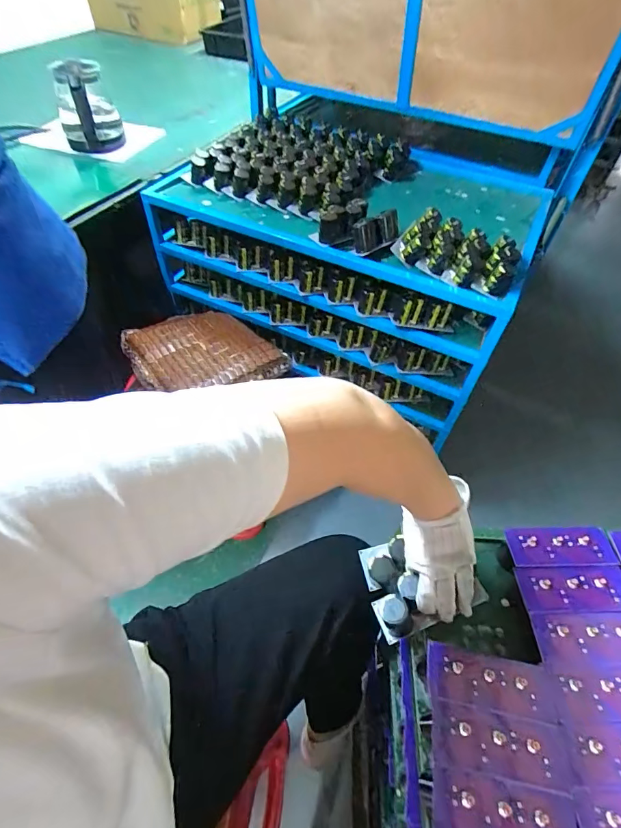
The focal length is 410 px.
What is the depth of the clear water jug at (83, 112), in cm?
104.0
